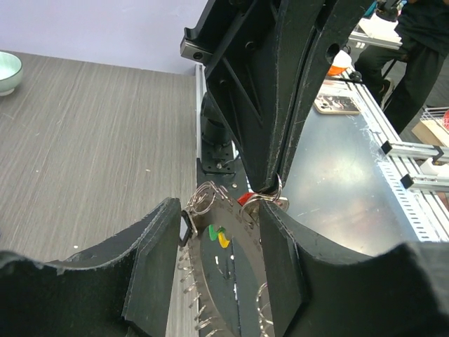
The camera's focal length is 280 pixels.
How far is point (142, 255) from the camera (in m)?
0.080
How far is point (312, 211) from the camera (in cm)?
55.6
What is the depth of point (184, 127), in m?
0.636
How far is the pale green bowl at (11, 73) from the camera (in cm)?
59.6
